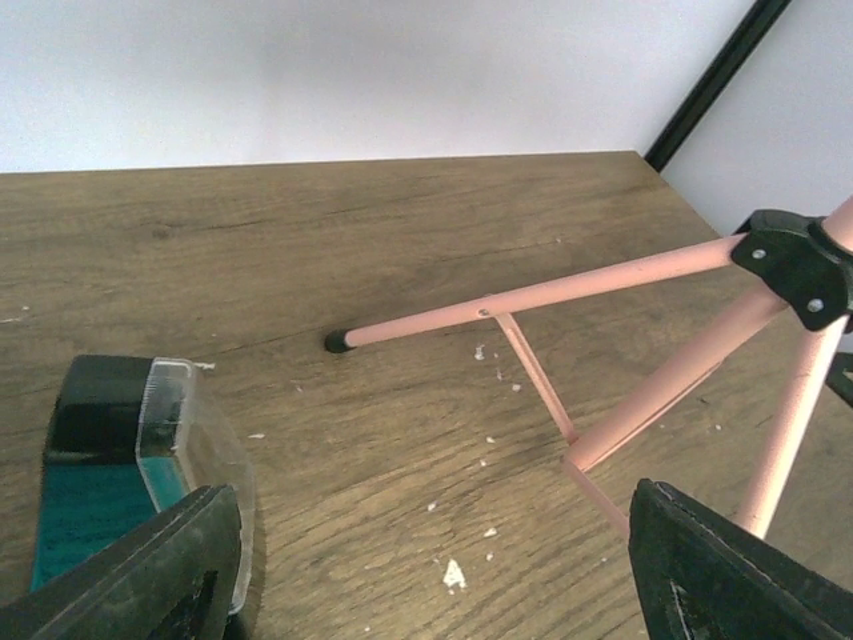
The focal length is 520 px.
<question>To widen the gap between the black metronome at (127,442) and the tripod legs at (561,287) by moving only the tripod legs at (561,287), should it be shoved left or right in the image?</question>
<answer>Right.</answer>
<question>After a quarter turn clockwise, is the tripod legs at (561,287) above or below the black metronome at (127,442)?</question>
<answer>Below.</answer>
